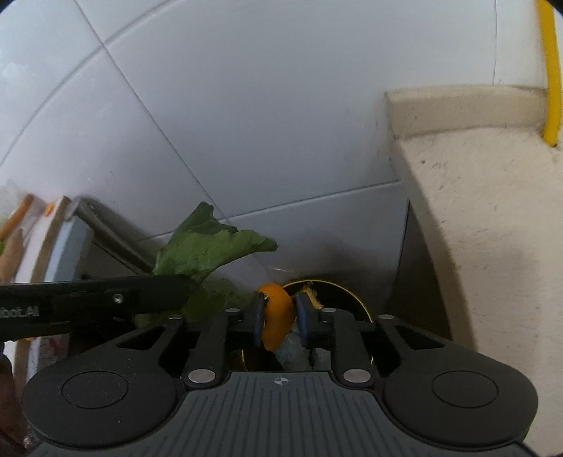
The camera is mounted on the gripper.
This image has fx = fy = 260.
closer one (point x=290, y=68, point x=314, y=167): point x=290, y=68
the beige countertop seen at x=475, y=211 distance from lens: 0.14 metres
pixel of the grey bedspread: not in frame
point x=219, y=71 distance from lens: 0.17 metres
